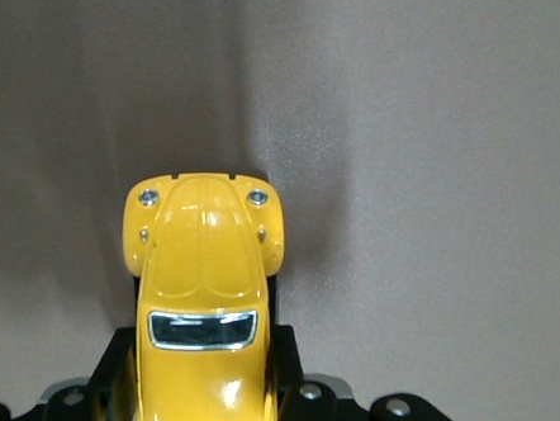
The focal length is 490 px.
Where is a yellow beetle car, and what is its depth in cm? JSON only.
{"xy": [202, 232], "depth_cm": 12.6}
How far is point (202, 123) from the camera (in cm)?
14.5
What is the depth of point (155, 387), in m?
0.123
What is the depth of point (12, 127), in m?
0.143
